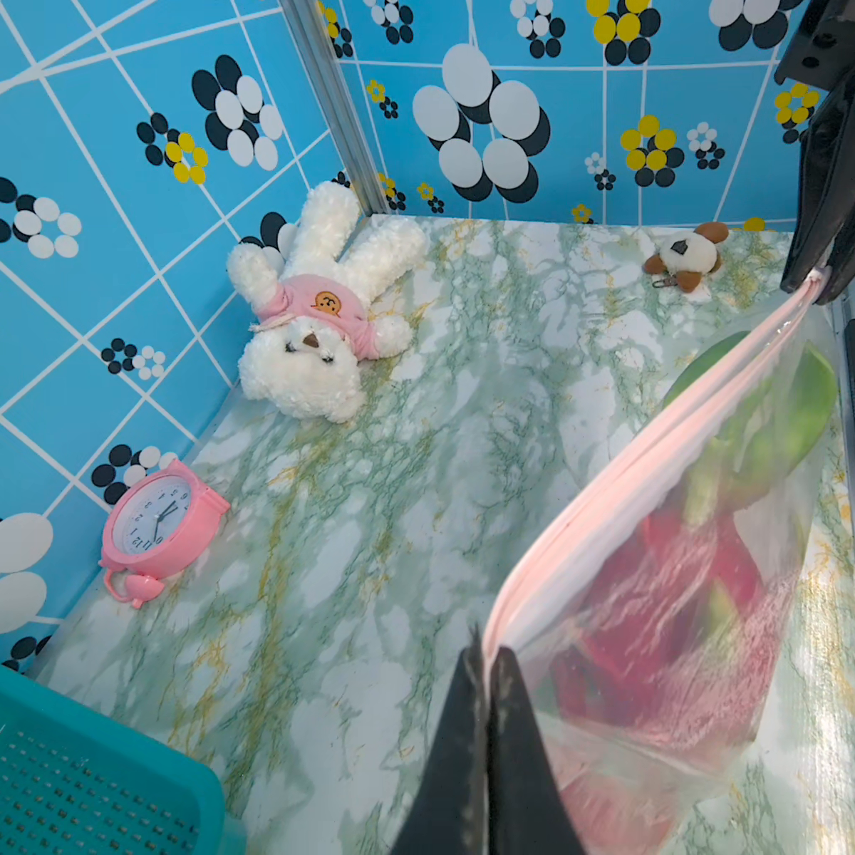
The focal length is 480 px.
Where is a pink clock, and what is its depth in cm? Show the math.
Position in the image: (167, 514)
Endpoints: (105, 584), (202, 481)
Apparent size = √((202 − 105)² + (584 − 481)²) = 141 px
Physical size ≈ 14.5 cm
Distance from the camera = focal length × physical size / apparent size = 480 × 14.5 / 141 = 49.4 cm
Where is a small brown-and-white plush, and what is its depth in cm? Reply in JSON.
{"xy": [690, 256], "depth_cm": 60.8}
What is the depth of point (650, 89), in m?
0.638
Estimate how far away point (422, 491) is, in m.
0.514
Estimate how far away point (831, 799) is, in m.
0.322
